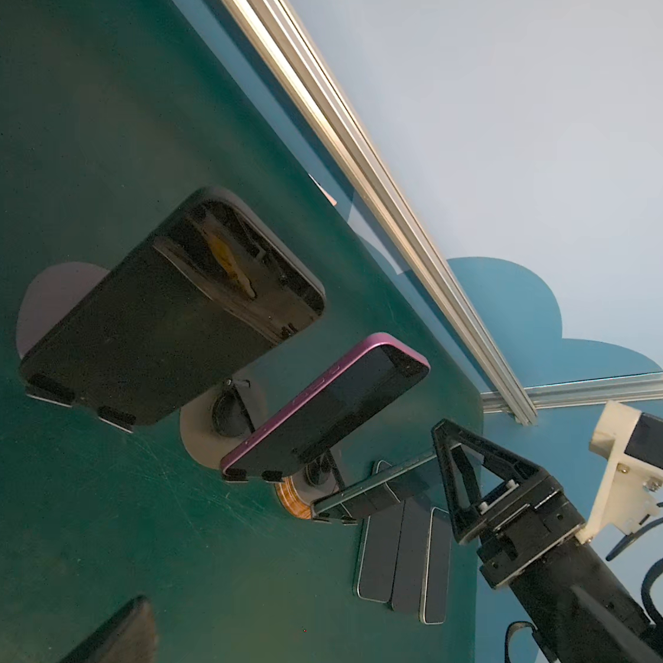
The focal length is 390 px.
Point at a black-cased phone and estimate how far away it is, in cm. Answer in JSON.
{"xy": [171, 308], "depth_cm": 17.0}
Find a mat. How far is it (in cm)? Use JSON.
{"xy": [305, 617], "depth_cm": 37.0}
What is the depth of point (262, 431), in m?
0.247
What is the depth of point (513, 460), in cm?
25.1
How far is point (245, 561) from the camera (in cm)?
32.4
